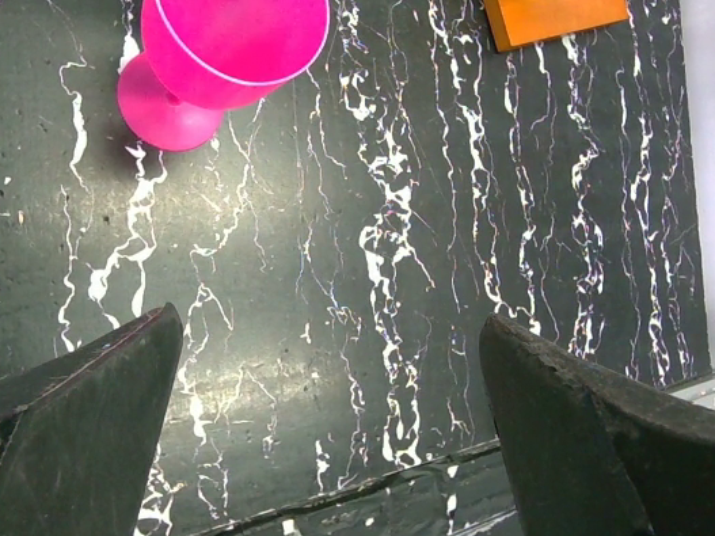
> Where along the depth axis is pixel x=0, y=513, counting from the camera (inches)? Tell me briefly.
Approximately 2.7 inches.
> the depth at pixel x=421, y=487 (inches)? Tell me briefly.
Looks like 19.1 inches.
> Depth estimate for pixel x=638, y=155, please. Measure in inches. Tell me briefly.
The camera is 26.2 inches from pixel x=638, y=155.
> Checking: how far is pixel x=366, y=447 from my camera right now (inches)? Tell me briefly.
It's about 17.9 inches away.
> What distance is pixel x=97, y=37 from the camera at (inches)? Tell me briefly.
Roughly 13.7 inches.
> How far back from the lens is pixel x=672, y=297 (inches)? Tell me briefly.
Depth: 27.4 inches.
